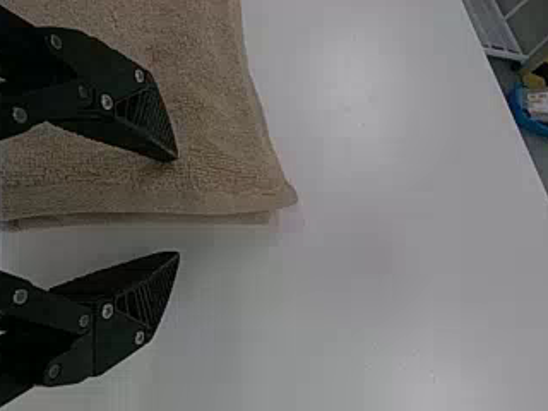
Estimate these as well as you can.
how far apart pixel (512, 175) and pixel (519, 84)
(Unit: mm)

1852

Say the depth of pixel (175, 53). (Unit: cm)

25.3

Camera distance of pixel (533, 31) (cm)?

182.2

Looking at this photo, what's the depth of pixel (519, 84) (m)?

1.763

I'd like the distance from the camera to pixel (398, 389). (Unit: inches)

8.8

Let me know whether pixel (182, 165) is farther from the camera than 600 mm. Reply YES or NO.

NO.

